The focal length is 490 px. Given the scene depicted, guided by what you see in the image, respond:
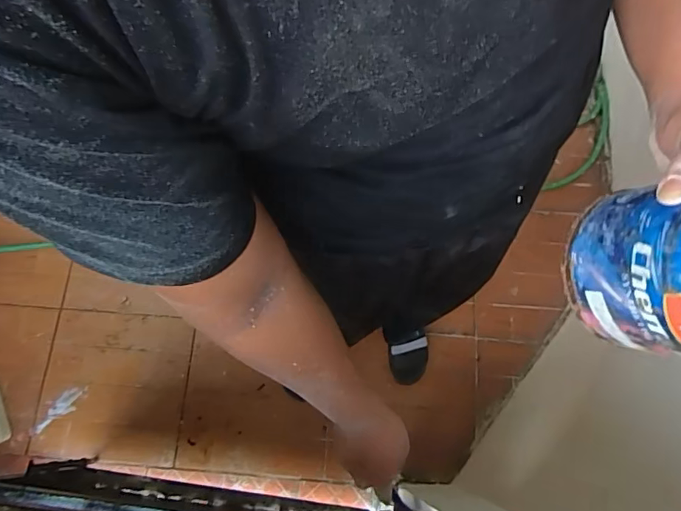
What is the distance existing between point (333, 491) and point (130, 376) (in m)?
0.65

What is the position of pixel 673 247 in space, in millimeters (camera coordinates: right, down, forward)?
(169, -4, 254)

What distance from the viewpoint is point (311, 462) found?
1.32m

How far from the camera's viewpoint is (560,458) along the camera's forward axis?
87.8 centimetres

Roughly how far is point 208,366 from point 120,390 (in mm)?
250

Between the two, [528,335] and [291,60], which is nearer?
[291,60]

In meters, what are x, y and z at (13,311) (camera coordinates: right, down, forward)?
(-0.956, 0.163, 1.408)

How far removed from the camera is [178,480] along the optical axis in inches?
50.47

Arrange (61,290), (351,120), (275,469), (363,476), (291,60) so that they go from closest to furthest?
1. (291,60)
2. (351,120)
3. (363,476)
4. (275,469)
5. (61,290)

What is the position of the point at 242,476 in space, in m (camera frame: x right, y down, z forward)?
(-0.265, 0.594, 1.311)

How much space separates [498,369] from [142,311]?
1.05 meters

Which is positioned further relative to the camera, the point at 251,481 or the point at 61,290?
the point at 61,290

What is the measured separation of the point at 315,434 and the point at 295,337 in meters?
1.03

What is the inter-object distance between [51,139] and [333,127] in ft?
0.40

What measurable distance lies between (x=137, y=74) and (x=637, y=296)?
0.895 feet

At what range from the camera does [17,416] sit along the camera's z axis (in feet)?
4.37

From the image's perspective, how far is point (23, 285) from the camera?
143.4cm

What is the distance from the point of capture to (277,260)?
0.38 m

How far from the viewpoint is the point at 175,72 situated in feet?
0.56

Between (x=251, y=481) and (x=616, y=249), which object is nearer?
(x=616, y=249)

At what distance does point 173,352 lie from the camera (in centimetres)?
141.0

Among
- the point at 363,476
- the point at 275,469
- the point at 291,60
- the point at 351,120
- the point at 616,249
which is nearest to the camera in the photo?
the point at 291,60

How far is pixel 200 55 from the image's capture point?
0.17 meters
